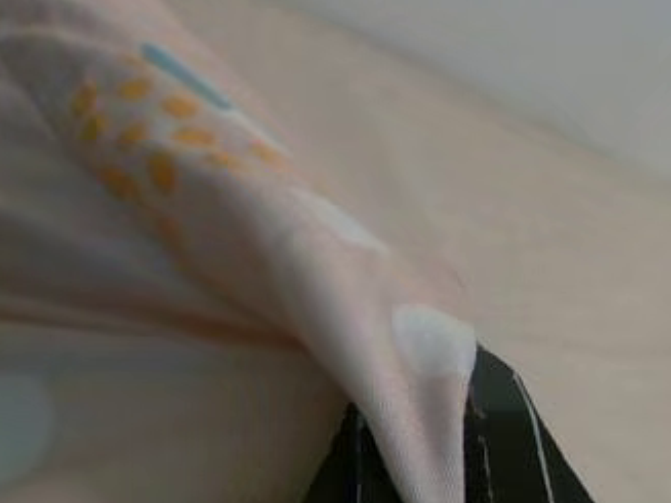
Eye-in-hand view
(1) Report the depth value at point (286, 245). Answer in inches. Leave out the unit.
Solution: 3.7
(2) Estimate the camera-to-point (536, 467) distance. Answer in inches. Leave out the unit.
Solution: 3.0
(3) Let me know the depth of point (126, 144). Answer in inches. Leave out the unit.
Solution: 5.2
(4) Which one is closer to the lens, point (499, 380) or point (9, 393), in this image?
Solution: point (499, 380)
